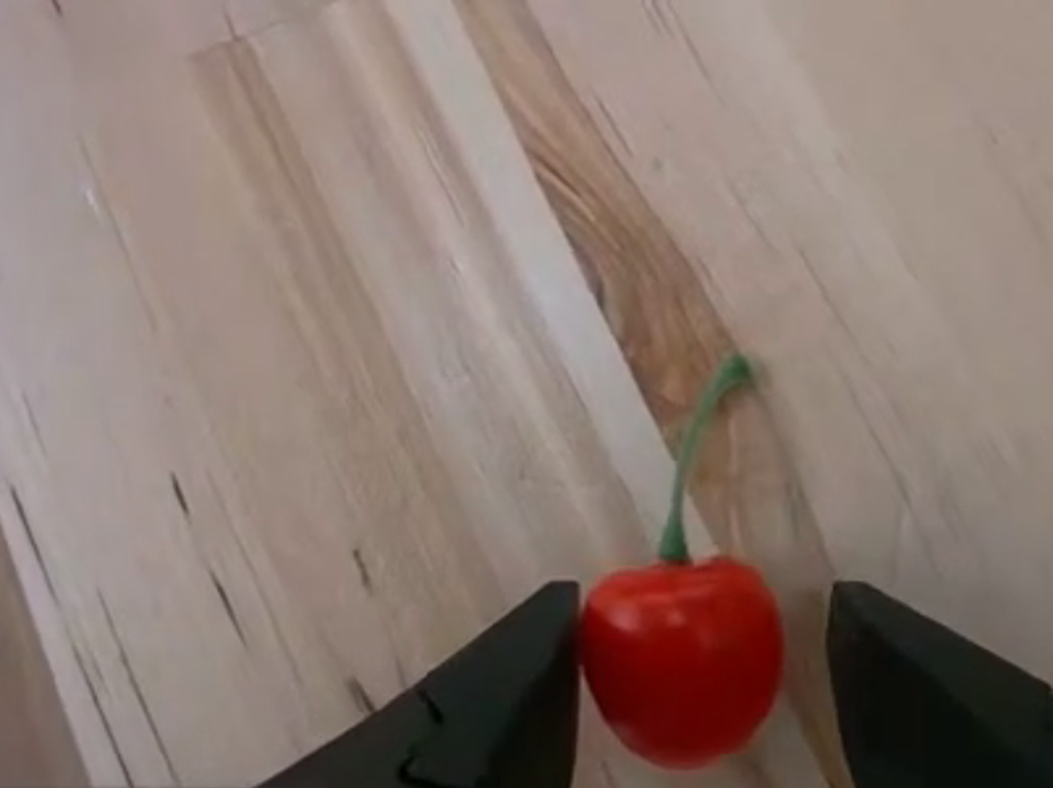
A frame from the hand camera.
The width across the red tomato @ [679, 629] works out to 0.9 in.
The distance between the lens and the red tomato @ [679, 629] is 3.7 in.
